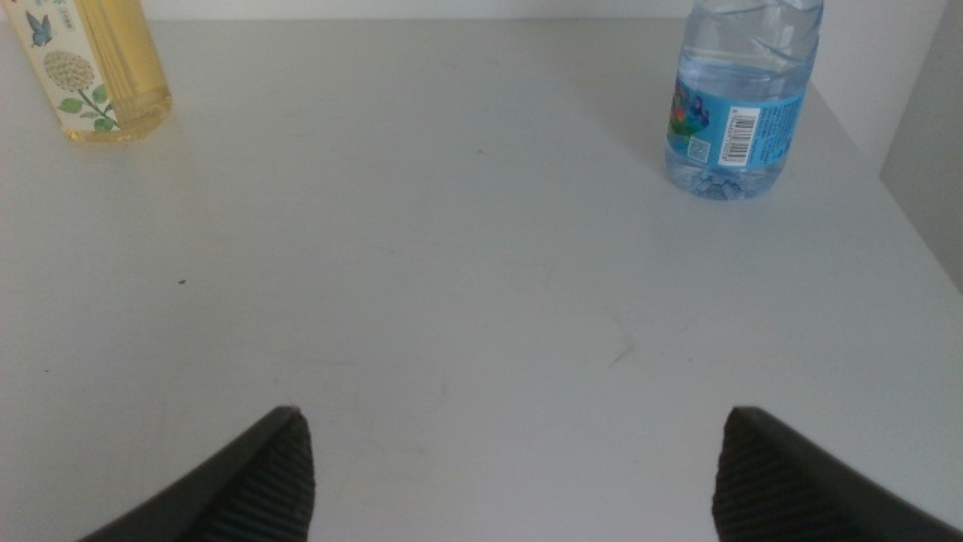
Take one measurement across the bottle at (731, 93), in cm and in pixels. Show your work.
Physical span ~ 6.0 cm
Endpoints: (676, 85), (801, 105)
Span in the image = sqrt((801 - 676)**2 + (105 - 85)**2) = 127 px
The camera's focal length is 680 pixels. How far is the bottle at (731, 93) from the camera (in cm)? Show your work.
Distance = focal length * physical span / span in the image = 680 * 6.0 / 127 = 32.1 cm
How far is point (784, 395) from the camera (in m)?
0.27
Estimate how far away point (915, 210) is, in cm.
60.5
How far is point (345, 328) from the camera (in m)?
0.31
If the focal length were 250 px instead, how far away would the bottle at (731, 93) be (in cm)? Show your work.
Distance = focal length * physical span / span in the image = 250 * 6.0 / 127 = 11.8 cm
